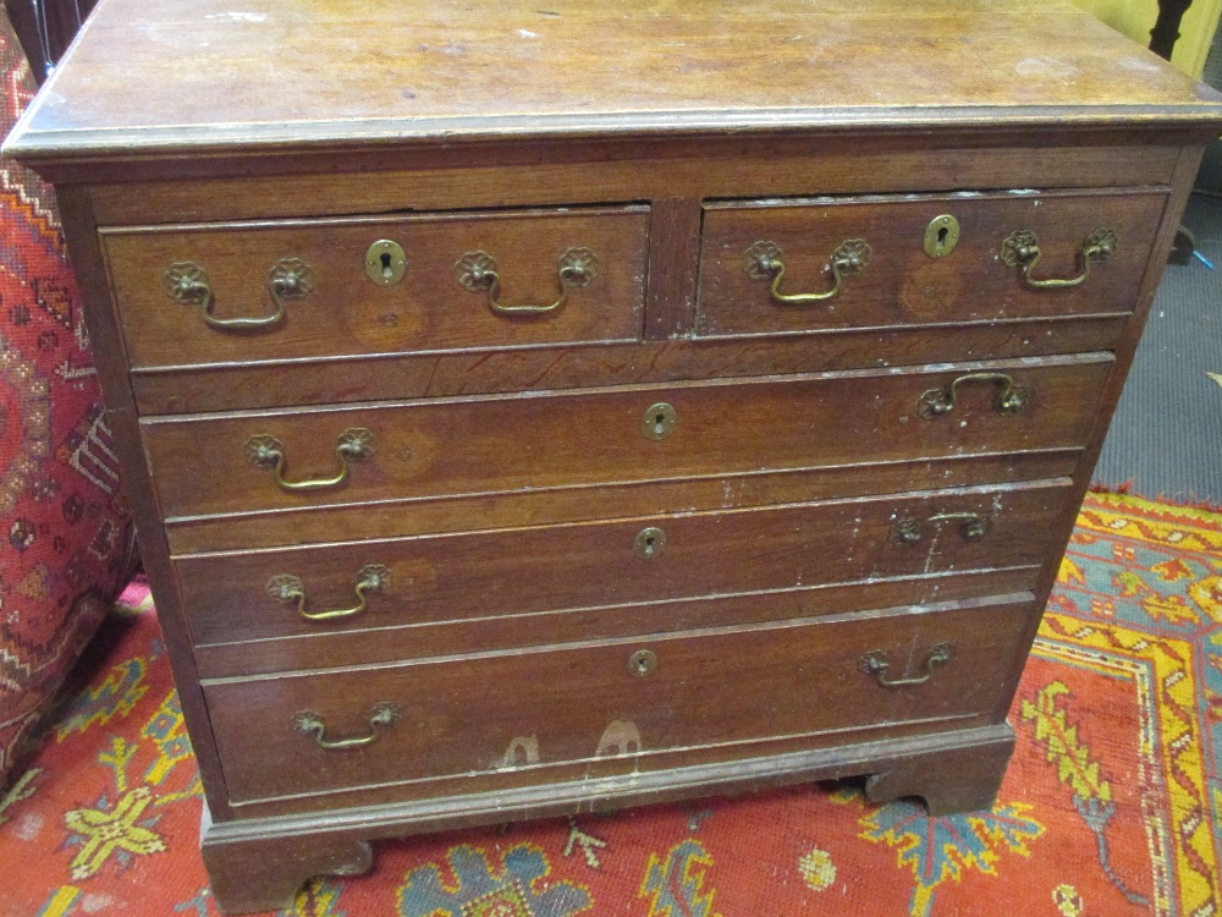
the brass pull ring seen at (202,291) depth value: 1.20 meters
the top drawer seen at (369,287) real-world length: 0.38 meters
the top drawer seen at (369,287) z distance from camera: 1.22 meters
